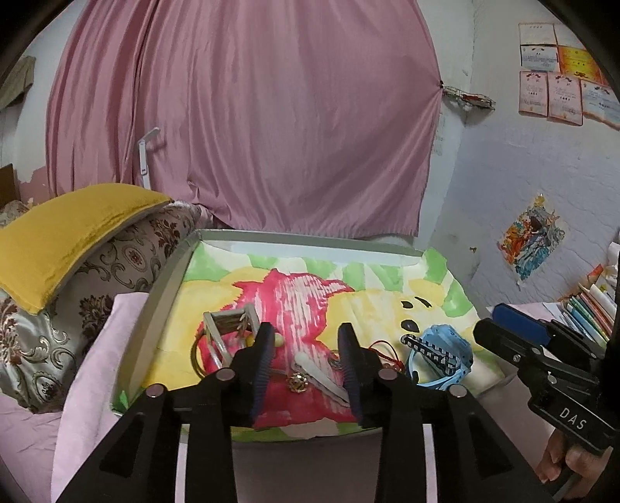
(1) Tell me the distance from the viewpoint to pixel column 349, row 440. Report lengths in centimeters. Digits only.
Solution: 12.9
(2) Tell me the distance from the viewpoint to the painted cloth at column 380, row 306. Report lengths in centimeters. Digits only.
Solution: 26.1
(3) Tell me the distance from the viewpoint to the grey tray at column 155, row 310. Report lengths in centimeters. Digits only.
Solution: 16.9
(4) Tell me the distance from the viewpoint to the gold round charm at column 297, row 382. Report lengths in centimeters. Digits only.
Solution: 16.1
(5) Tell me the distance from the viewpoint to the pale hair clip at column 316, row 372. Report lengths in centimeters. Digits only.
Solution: 16.5
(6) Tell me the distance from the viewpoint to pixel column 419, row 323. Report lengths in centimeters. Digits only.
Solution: 24.4
